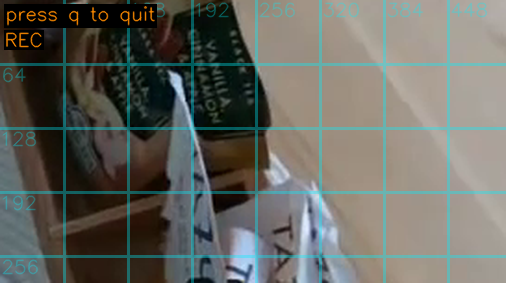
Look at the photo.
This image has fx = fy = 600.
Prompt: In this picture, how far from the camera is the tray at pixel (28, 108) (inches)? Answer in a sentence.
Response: I'd estimate 8.0 in.

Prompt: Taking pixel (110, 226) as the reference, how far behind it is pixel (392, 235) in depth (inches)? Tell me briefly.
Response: 2.5 in more distance.

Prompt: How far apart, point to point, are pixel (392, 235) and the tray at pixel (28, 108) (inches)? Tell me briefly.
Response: Around 6.1 in.

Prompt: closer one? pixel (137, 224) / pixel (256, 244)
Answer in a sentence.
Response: That's pixel (256, 244).

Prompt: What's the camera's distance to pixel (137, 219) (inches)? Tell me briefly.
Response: 7.7 in, roughly.

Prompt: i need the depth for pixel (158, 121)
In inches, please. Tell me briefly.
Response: 7.5 in or so.

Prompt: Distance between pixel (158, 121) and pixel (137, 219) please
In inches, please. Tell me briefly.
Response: 1.3 in

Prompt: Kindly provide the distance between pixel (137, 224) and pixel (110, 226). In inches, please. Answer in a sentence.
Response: I get 0.4 in.

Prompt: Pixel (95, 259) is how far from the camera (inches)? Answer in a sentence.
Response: Its depth is about 7.7 in.

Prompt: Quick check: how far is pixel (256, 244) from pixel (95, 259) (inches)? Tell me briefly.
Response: 2.4 in

